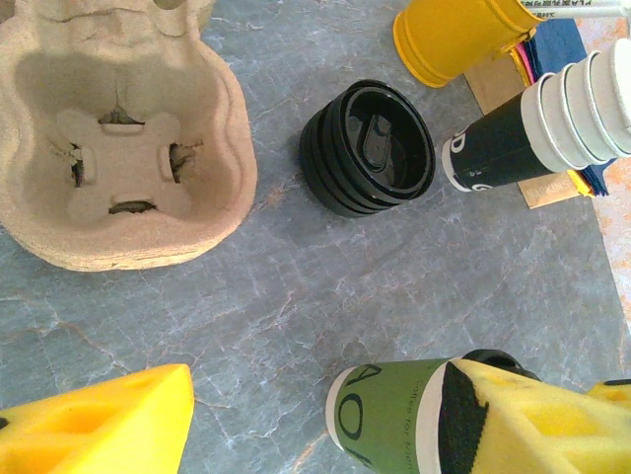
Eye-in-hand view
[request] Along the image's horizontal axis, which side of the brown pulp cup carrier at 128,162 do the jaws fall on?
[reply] right
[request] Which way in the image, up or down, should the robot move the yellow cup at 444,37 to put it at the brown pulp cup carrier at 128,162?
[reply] down
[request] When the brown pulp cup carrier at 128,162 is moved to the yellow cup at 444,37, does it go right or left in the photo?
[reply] right
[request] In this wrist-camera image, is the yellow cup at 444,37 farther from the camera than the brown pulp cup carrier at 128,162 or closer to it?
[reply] farther
